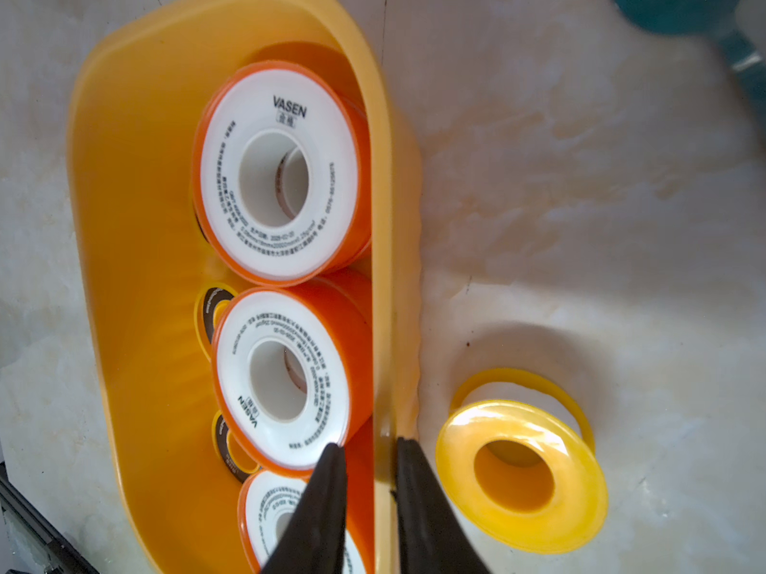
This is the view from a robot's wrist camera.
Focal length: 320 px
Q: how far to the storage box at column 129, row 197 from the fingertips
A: Distance is 177 mm.
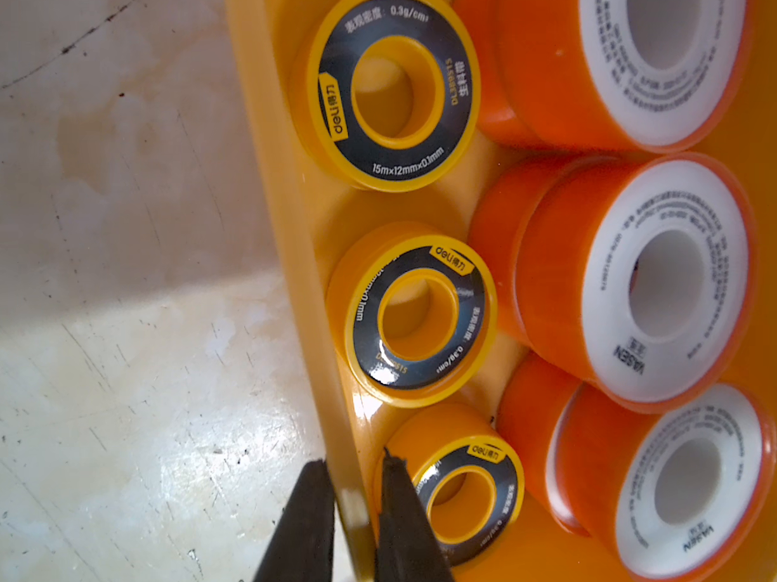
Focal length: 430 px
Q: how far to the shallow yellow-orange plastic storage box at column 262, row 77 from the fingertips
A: Distance is 82 mm.
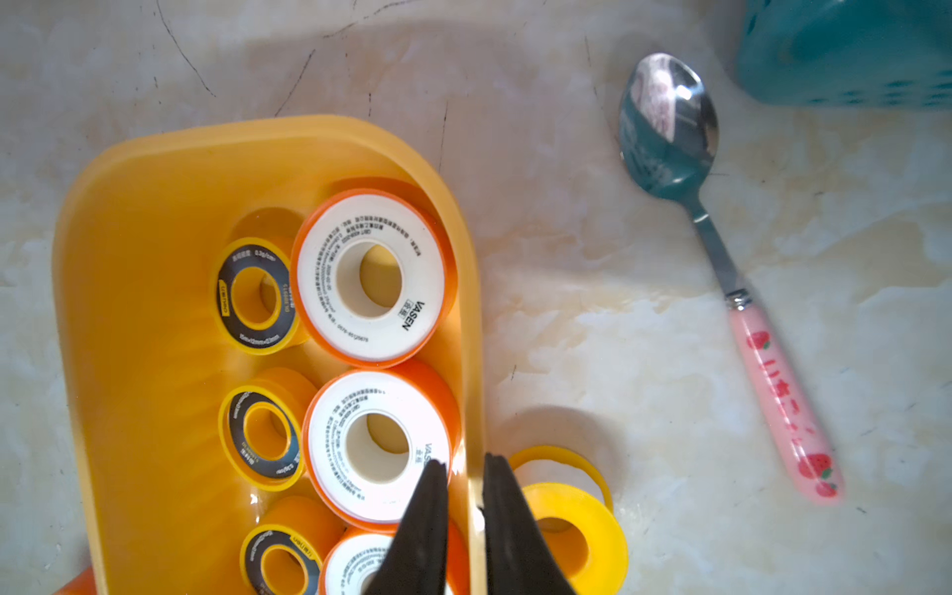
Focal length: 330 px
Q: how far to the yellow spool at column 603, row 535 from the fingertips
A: Distance is 84 mm.
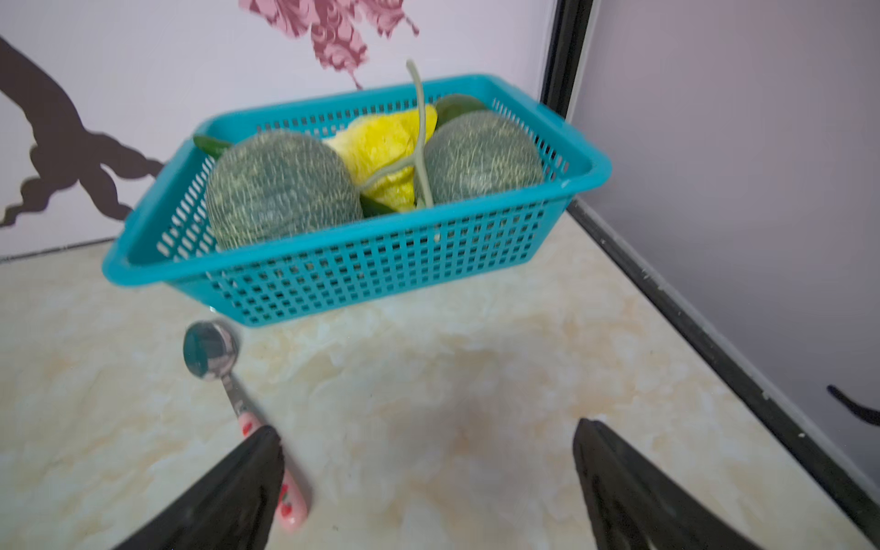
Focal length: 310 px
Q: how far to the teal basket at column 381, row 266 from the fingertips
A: Distance is 162 mm.
